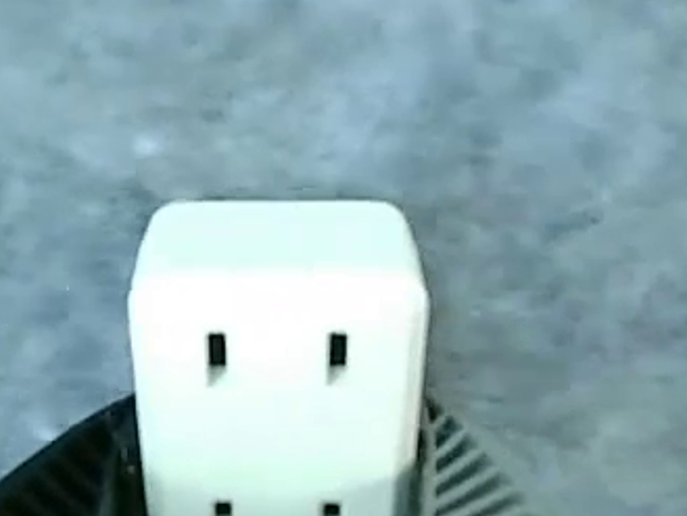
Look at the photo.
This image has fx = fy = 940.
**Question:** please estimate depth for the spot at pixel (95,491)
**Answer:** 4.1in

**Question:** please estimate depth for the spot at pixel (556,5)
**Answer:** 3.9in

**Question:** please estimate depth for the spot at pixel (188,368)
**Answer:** 3.8in

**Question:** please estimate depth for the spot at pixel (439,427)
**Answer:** 4.5in

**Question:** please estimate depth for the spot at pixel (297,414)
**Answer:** 3.9in

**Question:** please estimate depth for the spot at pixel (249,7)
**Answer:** 3.8in

